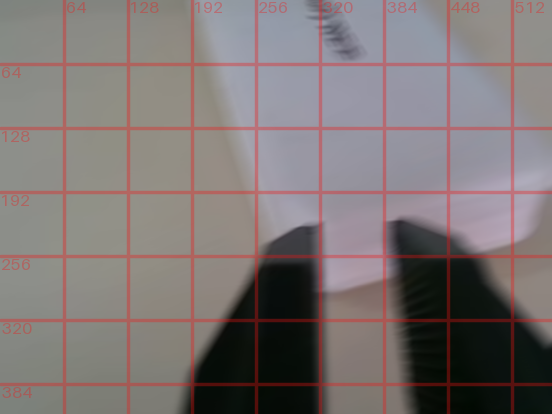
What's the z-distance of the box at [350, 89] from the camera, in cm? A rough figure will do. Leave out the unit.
17
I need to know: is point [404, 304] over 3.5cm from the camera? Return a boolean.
True
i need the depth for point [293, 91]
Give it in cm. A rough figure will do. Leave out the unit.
17
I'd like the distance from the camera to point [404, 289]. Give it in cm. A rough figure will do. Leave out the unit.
8
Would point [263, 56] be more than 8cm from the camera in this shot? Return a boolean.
True
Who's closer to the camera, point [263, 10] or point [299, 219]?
point [299, 219]
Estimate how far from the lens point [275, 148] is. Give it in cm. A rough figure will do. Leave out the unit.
15
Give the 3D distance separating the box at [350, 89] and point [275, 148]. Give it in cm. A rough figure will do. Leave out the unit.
3
